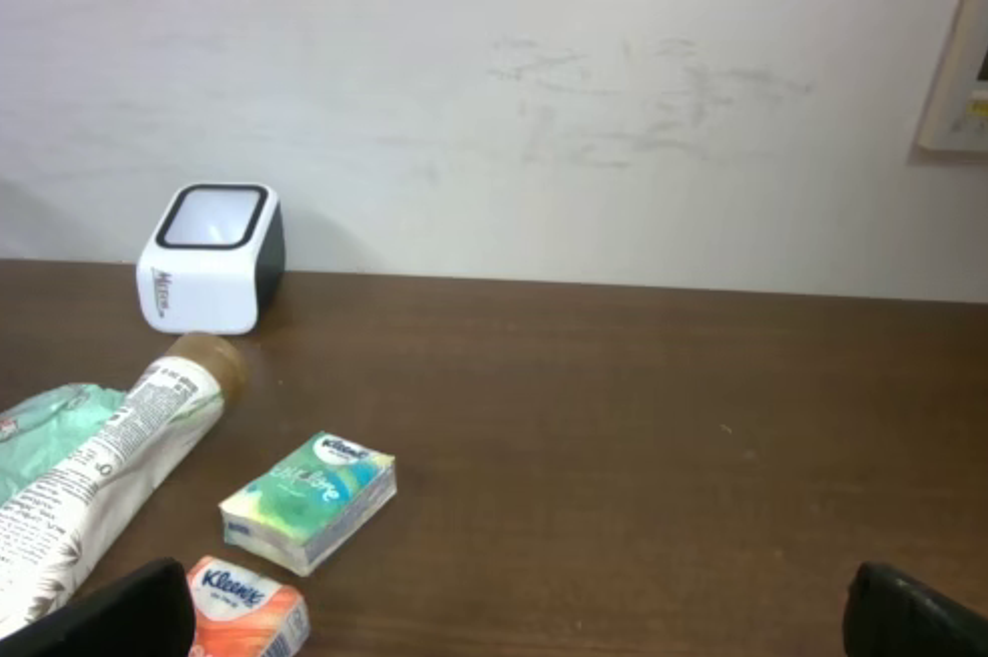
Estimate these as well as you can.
**Question:** If this photo were mirrored horizontally, on which side of the white tube at (7, 571) would the gripper appear, right or left?
**Answer:** left

**Question:** Should an alarm that triggers when the orange pack at (251, 611) is left of the gripper in the camera view stay silent?
**Answer:** no

**Question:** As the camera sees it, on which side, left or right, is the white tube at (7, 571) free to be touched without a sideways swipe also catching the orange pack at (251, 611)?
**Answer:** left

